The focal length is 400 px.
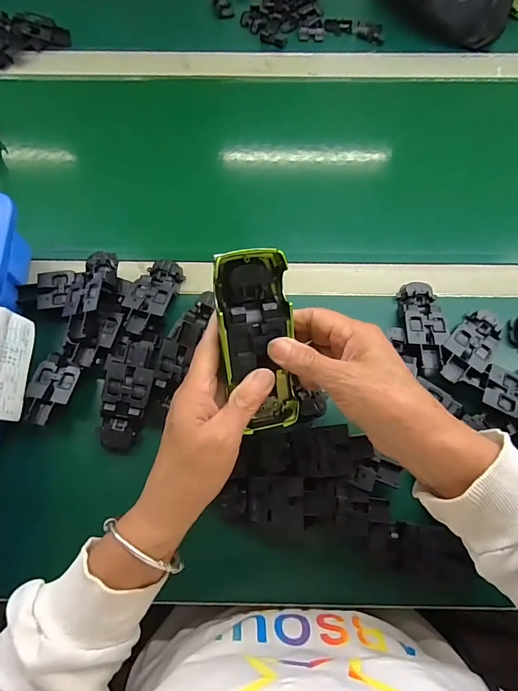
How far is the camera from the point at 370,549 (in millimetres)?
349

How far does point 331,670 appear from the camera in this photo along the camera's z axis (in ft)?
0.803

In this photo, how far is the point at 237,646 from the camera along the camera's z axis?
0.943ft

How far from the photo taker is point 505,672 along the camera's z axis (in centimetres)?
41.4

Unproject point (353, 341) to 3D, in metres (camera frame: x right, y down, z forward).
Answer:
(0.065, -0.003, 0.278)

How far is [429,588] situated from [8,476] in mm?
389

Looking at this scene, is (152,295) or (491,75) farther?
(491,75)

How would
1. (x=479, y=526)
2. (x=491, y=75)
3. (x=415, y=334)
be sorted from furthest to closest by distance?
1. (x=491, y=75)
2. (x=415, y=334)
3. (x=479, y=526)

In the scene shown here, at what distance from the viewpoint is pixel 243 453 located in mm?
375

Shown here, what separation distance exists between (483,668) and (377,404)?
1.264ft

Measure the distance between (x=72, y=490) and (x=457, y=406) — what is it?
37.6cm

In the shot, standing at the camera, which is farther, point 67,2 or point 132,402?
point 67,2

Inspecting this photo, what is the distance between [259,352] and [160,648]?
0.993ft

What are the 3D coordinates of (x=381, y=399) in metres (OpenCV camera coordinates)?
(0.075, 0.033, 0.249)

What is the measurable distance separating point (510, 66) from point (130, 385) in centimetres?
68.5

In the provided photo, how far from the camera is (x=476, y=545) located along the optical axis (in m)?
0.255

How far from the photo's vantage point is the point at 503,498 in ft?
0.778

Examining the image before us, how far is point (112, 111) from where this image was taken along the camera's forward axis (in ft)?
2.394

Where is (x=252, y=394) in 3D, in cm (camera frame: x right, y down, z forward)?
(-0.4, 3.4, 28.0)

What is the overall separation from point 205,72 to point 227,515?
592 millimetres

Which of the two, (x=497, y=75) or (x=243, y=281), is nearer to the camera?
(x=243, y=281)

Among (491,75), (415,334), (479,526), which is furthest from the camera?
(491,75)

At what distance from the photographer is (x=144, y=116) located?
76.1 centimetres
